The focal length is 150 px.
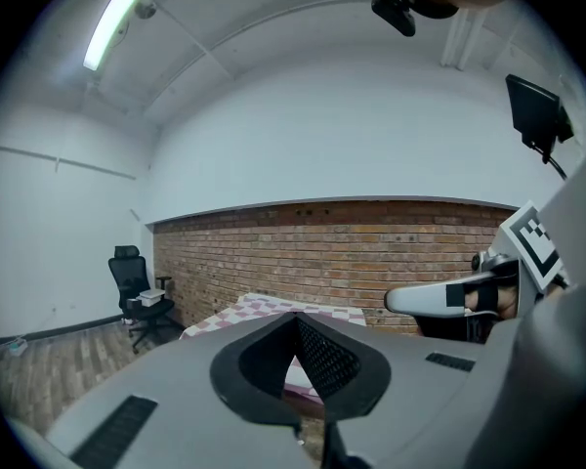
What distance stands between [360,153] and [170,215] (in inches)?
72.81

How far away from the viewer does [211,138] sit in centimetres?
119.1

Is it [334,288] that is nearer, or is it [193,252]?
[334,288]

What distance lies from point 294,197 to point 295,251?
36.2 centimetres

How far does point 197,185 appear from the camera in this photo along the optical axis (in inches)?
47.27

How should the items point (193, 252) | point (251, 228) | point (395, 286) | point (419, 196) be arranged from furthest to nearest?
point (193, 252), point (251, 228), point (395, 286), point (419, 196)

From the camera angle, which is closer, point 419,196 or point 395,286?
point 419,196

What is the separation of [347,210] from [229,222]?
0.950 metres

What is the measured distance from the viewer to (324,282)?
3.035 feet

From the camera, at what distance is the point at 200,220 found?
1348 mm

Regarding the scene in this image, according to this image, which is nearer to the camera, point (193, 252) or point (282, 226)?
point (282, 226)

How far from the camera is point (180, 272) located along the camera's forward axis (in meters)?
1.458

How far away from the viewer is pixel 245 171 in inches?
40.01

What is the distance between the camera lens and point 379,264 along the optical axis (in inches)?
32.24

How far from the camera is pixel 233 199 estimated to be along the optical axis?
103.8 cm

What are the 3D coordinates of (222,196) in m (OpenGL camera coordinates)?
(-0.554, 0.298, -1.080)

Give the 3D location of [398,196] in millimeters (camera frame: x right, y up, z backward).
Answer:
(579, 210, -696)

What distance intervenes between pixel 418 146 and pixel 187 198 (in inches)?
73.88

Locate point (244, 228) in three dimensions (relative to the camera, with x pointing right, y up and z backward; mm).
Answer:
(-389, 52, -1155)

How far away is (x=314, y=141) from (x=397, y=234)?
778 millimetres

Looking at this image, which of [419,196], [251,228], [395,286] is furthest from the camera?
[251,228]

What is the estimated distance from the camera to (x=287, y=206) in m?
1.040

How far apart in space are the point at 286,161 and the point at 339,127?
40.6 centimetres
